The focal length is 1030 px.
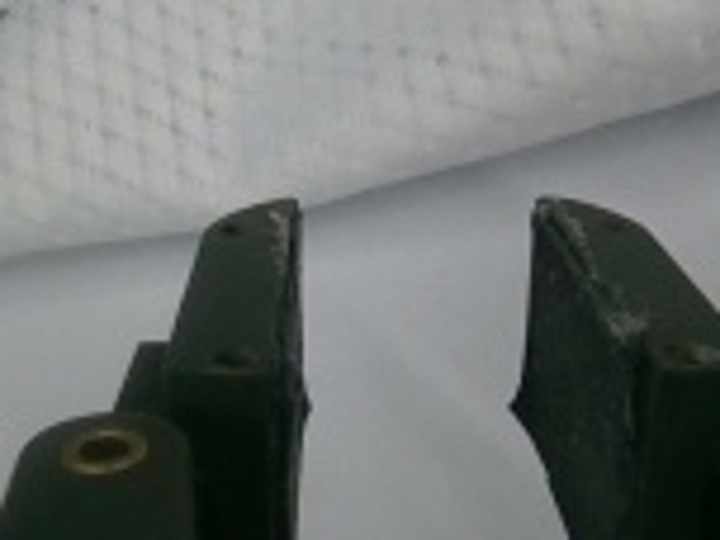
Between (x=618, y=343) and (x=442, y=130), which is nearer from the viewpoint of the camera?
(x=618, y=343)

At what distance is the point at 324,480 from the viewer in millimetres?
151

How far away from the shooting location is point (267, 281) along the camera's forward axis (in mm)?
90

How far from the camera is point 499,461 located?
0.146 m

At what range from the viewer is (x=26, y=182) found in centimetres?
18.5

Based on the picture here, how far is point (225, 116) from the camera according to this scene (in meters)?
0.182

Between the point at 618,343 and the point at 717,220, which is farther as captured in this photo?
the point at 717,220

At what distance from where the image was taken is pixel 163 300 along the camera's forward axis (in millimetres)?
171

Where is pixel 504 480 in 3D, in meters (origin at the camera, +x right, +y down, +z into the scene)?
(0.020, 0.030, 0.145)

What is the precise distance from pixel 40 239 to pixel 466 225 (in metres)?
0.075

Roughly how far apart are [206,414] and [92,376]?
0.318 feet

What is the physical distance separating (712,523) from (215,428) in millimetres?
38

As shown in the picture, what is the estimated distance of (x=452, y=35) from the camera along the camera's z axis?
0.567 feet

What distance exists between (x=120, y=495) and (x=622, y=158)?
0.116 metres

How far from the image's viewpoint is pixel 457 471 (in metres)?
0.147

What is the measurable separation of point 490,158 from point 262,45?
0.047 m

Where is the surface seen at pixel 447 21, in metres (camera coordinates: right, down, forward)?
(0.015, -0.042, 0.174)

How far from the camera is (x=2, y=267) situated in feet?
0.595

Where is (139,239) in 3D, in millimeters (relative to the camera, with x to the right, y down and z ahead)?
(-38, -5, 177)

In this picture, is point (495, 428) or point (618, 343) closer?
point (618, 343)

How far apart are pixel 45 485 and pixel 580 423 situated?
4.4cm
